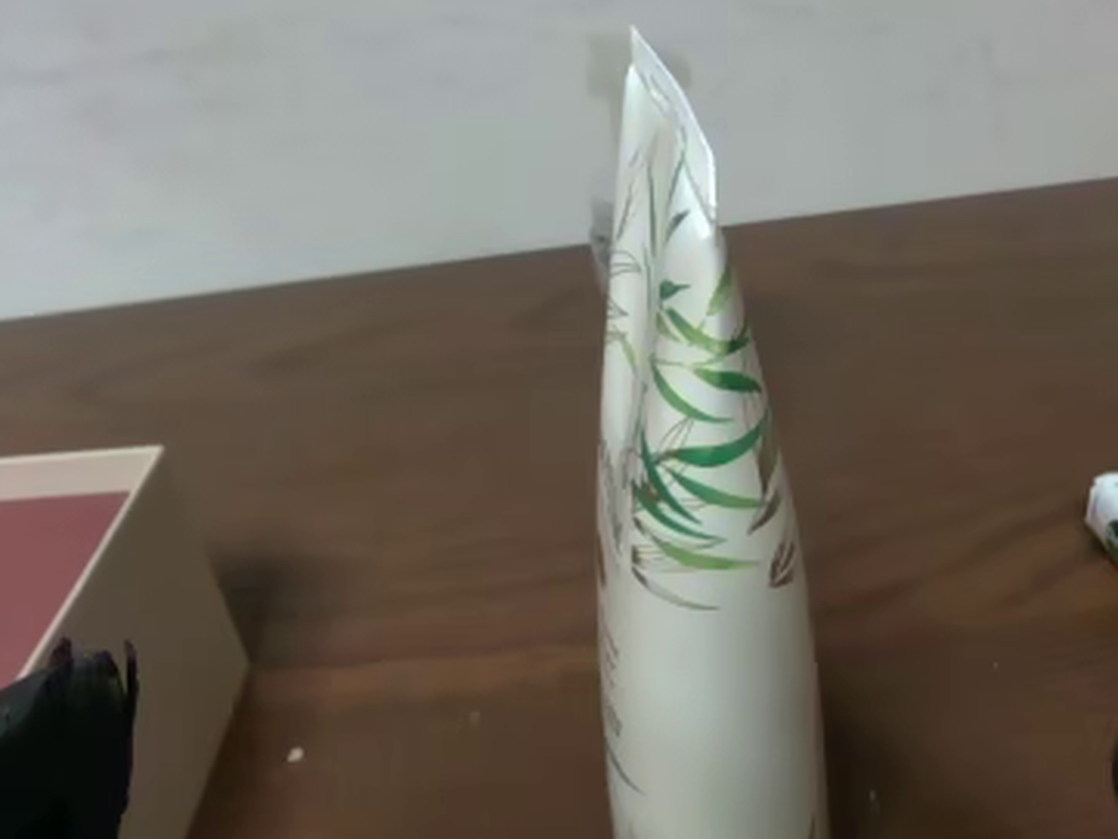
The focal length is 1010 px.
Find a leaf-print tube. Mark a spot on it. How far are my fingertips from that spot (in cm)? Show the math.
Where the fingertips would meet: at (617, 742), depth ≈ 9.5 cm
Leaf-print tube: at (707, 642), depth ≈ 17.6 cm
Ahead = object depth − fingertip depth = 17.6 − 9.5 = 8.1 cm
Right of the fingertips ≈ 1.6 cm
Down from the fingertips ≈ 1.2 cm
Total distance = √(ahead² + right² + down²) = √(8.1² + 1.6² + 1.2²) = 8.3 cm
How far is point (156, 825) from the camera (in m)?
0.262
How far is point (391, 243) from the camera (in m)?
0.592
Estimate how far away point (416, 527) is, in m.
0.394
